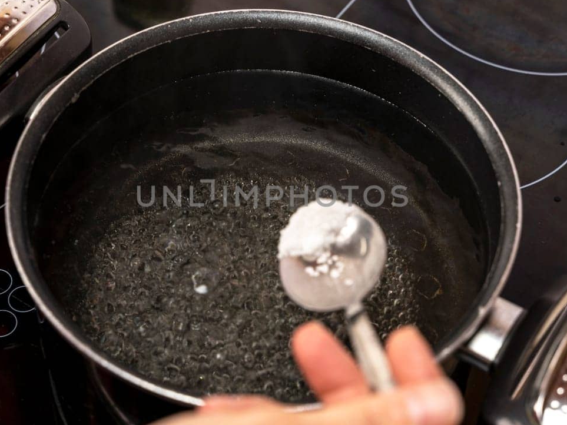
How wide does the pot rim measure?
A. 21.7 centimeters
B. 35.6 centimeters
A
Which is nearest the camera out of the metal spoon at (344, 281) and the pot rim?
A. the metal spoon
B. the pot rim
A
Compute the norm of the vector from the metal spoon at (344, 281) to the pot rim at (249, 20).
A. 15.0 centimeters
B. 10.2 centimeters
A
